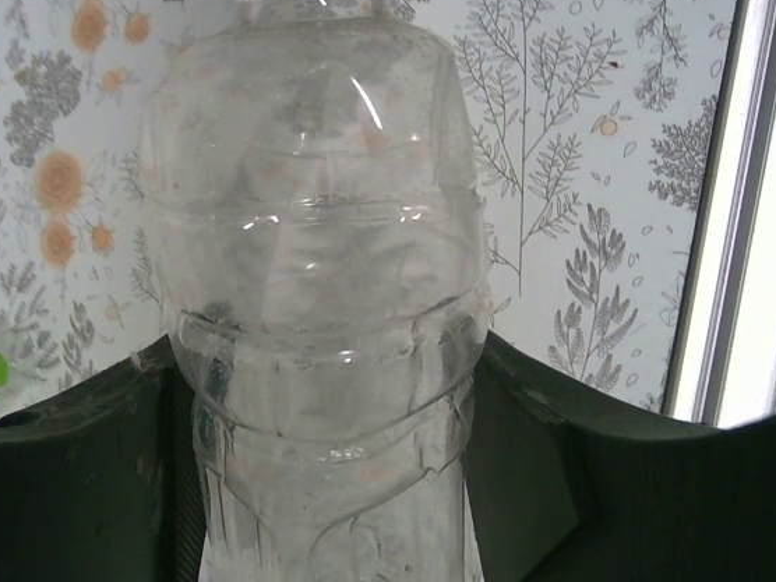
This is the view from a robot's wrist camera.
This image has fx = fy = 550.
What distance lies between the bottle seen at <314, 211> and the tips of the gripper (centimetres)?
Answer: Looks like 7.9 centimetres.
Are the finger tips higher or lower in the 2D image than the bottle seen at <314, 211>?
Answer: In the 2D image, the finger tips appear lower than the bottle seen at <314, 211>.
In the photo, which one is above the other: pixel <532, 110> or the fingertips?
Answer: In the photo, pixel <532, 110> is above the fingertips.
